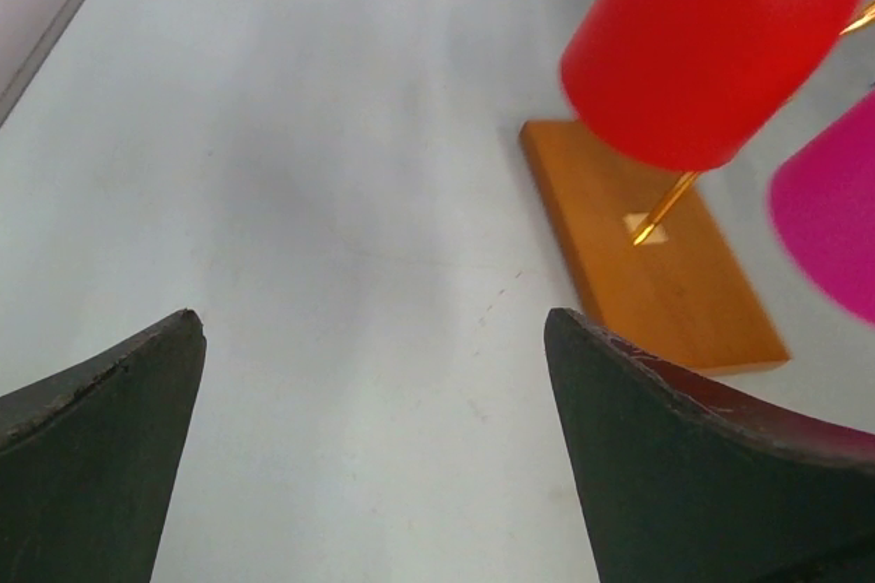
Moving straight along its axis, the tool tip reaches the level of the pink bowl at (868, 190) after 5.4 cm.
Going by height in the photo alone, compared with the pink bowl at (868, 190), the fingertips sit lower.
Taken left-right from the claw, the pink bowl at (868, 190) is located 16.0 cm right.
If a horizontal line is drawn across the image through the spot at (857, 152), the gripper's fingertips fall below it.
